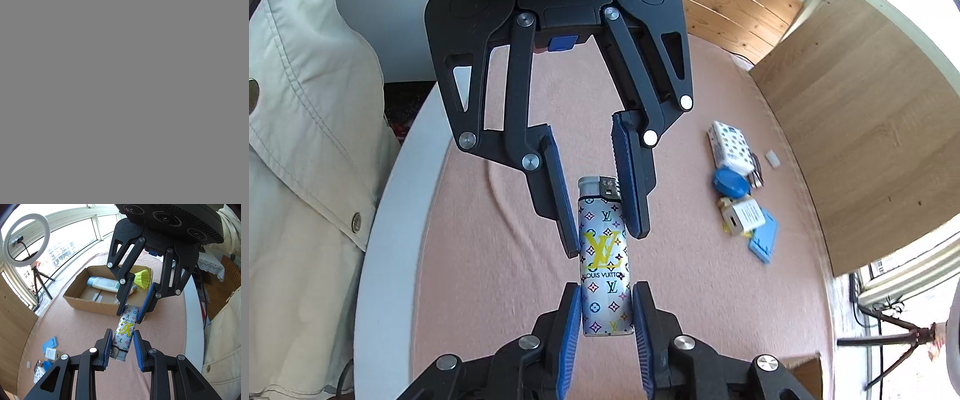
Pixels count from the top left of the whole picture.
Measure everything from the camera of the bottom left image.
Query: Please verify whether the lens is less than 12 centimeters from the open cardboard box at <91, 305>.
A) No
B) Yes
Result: A
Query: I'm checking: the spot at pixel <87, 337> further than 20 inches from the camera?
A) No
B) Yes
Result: A
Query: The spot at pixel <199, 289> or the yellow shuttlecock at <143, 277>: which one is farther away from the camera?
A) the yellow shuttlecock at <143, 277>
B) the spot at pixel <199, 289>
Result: B
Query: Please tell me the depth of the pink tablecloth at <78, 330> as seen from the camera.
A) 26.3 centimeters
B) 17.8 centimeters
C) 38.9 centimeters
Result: A
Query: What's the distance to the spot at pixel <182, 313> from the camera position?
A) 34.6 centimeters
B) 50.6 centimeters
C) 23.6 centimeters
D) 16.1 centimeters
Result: C
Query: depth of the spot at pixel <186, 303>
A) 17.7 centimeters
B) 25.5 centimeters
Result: B
